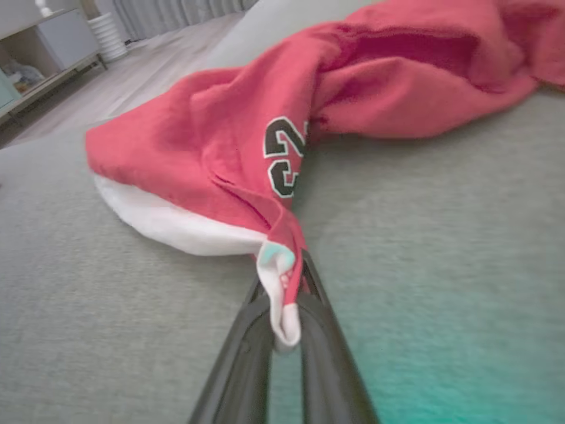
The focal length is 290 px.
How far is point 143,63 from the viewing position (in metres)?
2.45

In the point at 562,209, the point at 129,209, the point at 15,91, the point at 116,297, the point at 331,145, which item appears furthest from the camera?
the point at 15,91

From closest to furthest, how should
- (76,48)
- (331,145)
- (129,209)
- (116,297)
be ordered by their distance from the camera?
(116,297) < (129,209) < (331,145) < (76,48)

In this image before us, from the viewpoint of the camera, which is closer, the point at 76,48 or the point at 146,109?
the point at 146,109

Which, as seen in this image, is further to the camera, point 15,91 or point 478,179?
point 15,91

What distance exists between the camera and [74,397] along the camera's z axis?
0.11m

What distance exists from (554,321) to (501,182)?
0.07m

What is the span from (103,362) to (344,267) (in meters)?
0.11

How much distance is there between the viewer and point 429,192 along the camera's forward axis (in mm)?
137

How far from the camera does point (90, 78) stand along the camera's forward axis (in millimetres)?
2559

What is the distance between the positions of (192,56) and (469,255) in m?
2.49

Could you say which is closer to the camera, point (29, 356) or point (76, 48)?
point (29, 356)

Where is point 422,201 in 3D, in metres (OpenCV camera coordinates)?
(0.065, -0.005, 0.135)

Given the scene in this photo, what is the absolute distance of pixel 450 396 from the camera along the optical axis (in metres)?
0.08

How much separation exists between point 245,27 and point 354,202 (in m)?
0.63

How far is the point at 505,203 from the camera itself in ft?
0.41

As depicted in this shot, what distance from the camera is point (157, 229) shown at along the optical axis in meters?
0.14

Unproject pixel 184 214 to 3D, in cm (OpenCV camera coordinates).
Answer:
(-4.6, 0.1, 13.5)

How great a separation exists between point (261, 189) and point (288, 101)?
0.04 meters

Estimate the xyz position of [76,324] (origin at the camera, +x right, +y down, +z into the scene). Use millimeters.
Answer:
(-97, 53, 131)

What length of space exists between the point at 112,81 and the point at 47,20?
573 mm

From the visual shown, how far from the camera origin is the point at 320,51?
148mm

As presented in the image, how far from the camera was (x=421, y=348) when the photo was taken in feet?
0.30
